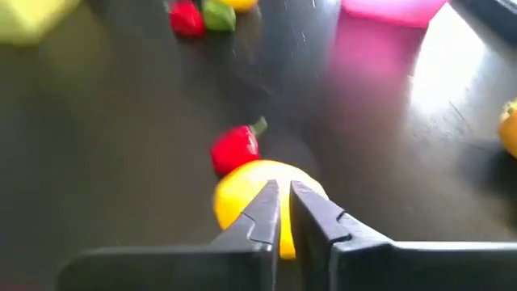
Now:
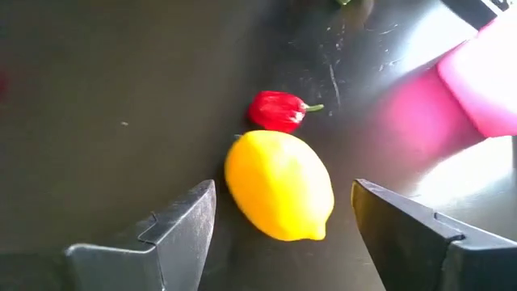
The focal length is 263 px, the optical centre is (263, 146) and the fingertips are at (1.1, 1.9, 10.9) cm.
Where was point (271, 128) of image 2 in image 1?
[239, 165]
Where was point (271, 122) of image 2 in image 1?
[235, 160]
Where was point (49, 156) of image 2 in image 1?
out of view
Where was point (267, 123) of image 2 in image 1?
[232, 162]
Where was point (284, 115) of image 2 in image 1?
[242, 147]
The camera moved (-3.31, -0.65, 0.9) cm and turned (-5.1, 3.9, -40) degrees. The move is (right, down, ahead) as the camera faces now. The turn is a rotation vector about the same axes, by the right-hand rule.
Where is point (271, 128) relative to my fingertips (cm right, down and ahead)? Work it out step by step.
Match in image 1: (239, 165)
Lens distortion: small
Corrected for the turn = (239, 165) rotated by (5.1, -3.9, 40) degrees = (223, 117)
Parallax in x = 223 - 271 = -48 px
Pixels from centre = 223 - 263 = -40 px
Depth = (focal length * move right - pixels from centre * move ahead) / parallax = (263 * (-3.31) - (-40) * 0.9) / (-48) = (-870.53 - (-36)) / (-48) = -834.53 / (-48) = 17.4 cm
Right of the camera = (x - centre x) * depth / focal length = (271 - 263) * 17.4 / 263 = 0.5 cm
Down from the camera = (y - centre y) * depth / focal length = (128 - 146) * 17.4 / 263 = -1.2 cm
Offset = (right, down, depth) - fingertips = (0.5, -1.2, 17.4) - (1.1, 1.9, 10.9) = (-0.6, -3.1, 6.5) cm
If I closed now, would that point be between the fingertips? no
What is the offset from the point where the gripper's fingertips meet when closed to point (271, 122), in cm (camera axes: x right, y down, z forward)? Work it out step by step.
Match in image 1: (235, 160)
Lens distortion: small
Corrected for the turn = (235, 160) rotated by (5.1, -3.9, 40) degrees = (223, 111)
Parallax in x = 223 - 271 = -48 px
Pixels from centre = 223 - 263 = -40 px
Depth = (focal length * move right - pixels from centre * move ahead) / parallax = (263 * (-3.31) - (-40) * 0.9) / (-48) = (-870.53 - (-36)) / (-48) = -834.53 / (-48) = 17.4 cm
Right of the camera = (x - centre x) * depth / focal length = (271 - 263) * 17.4 / 263 = 0.5 cm
Down from the camera = (y - centre y) * depth / focal length = (122 - 146) * 17.4 / 263 = -1.6 cm
Offset = (right, down, depth) - fingertips = (0.5, -1.6, 17.4) - (1.1, 1.9, 10.9) = (-0.6, -3.5, 6.5) cm
If I closed now, would that point be between the fingertips? no
